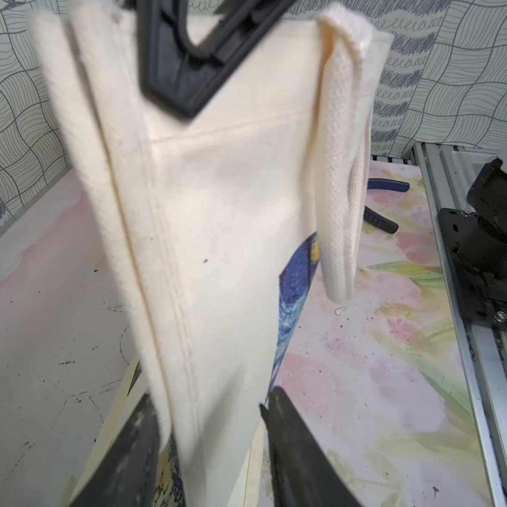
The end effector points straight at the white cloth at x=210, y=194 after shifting 0.1 cm to the left and 6.2 cm up.
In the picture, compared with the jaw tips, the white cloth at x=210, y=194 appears higher.
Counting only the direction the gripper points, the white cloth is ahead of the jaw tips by 1.7 cm.
